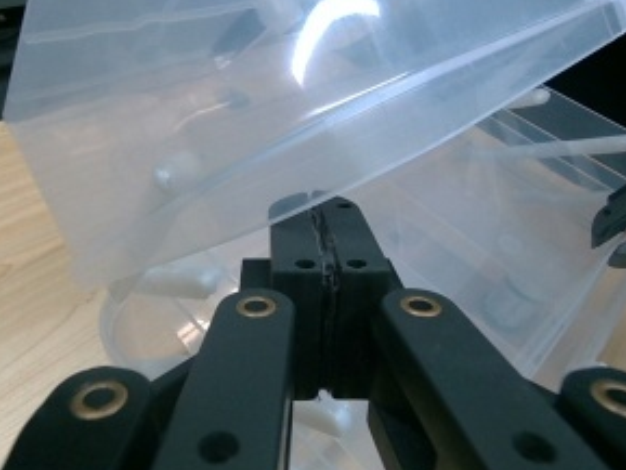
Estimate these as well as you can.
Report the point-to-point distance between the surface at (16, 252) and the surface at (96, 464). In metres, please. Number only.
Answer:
0.357
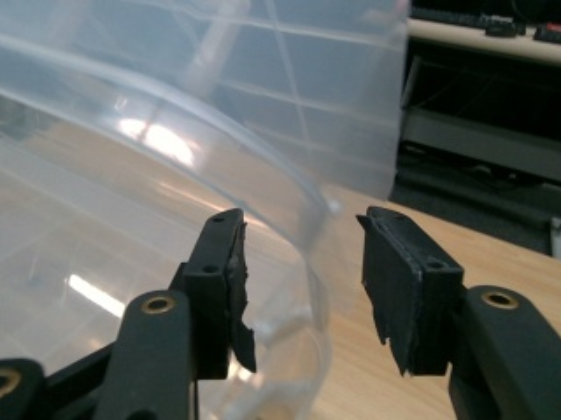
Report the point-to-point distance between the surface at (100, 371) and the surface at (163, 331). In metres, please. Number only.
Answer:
0.014
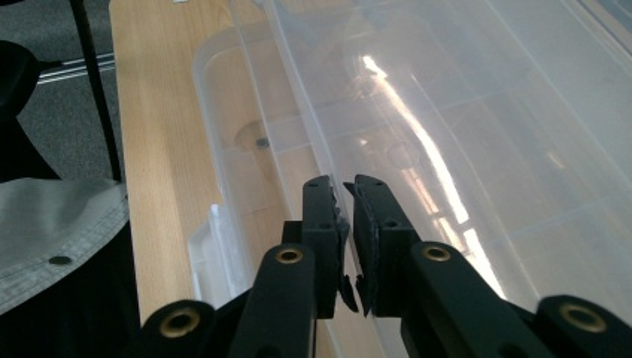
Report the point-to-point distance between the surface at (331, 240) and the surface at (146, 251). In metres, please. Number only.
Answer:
0.239
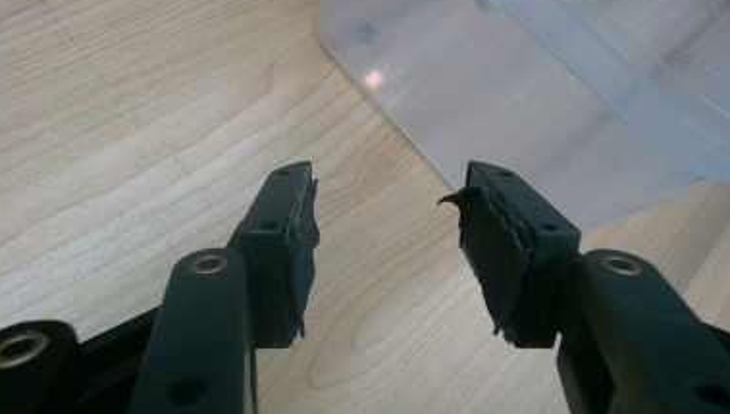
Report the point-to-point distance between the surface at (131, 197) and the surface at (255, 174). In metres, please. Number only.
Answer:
0.051
